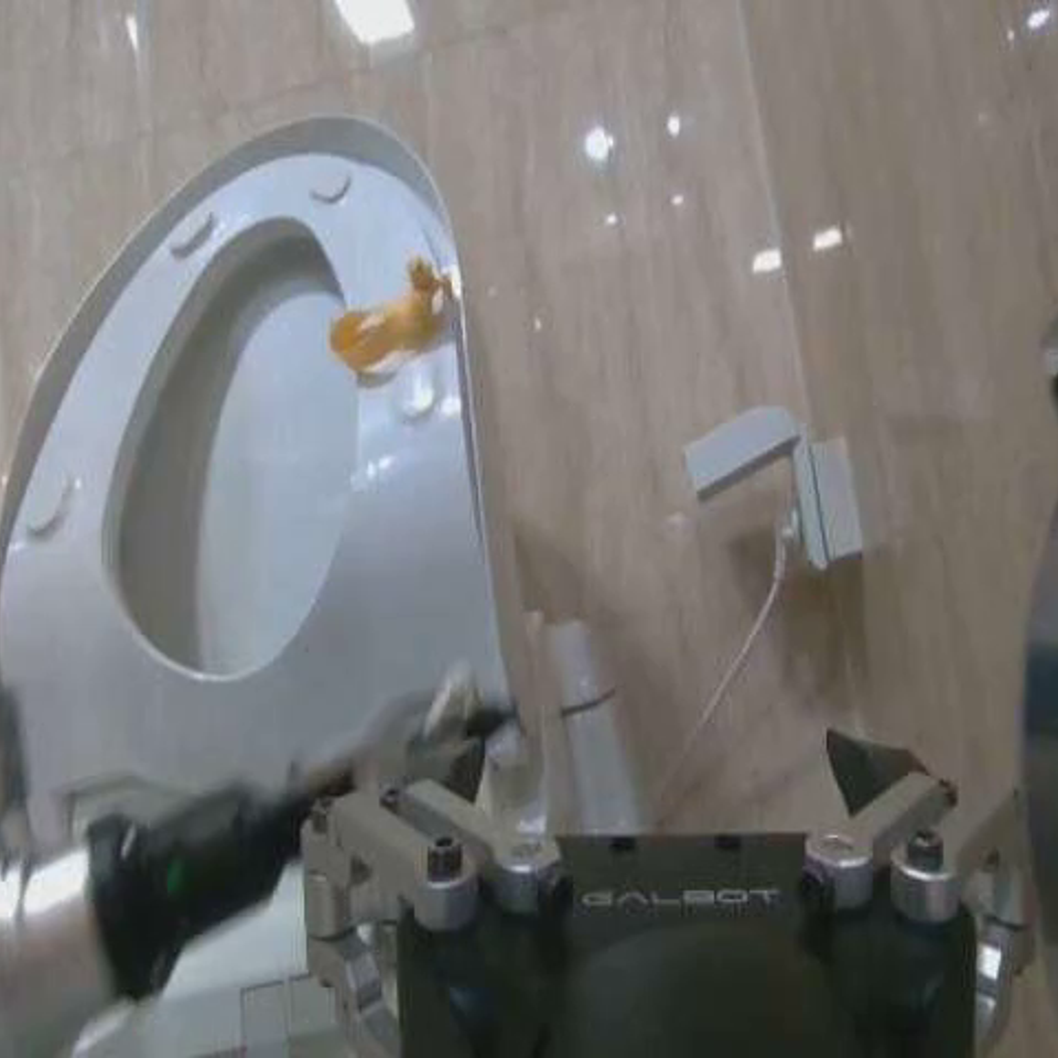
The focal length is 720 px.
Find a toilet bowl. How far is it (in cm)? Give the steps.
Location: (245, 560)
Edges: (154, 215), (304, 759)
Apparent size = √((304 - 154)² + (759 - 215)²) = 564 px
Physical size ≈ 43.6 cm
Depth = focal length · physical size / apparent size = 720 · 43.6 / 564 = 55.7 cm
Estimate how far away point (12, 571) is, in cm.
51.8
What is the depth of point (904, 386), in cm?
46.0
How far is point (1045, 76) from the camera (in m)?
0.257
